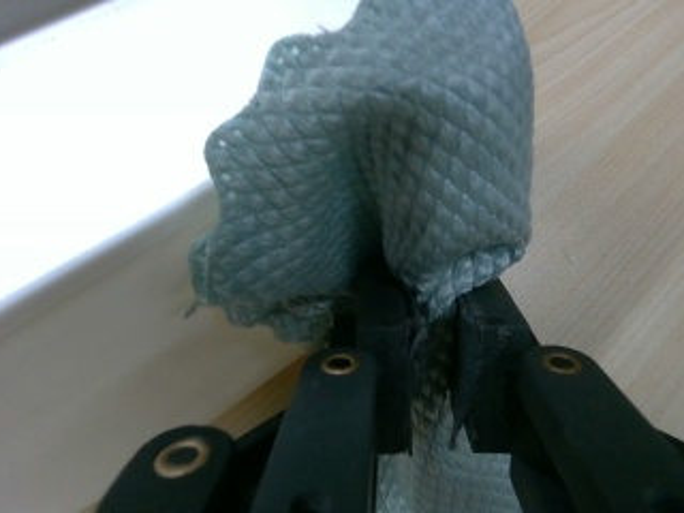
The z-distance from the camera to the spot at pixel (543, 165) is 17.2 centimeters.
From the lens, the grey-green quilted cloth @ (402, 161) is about 7.8 centimeters away.
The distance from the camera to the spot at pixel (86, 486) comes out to 13.9 centimeters.
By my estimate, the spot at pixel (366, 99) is 7.4 centimeters from the camera.
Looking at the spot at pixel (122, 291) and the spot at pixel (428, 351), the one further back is the spot at pixel (122, 291).
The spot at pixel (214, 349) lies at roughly 15.5 centimeters from the camera.
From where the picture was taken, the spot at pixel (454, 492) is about 9.0 centimeters away.
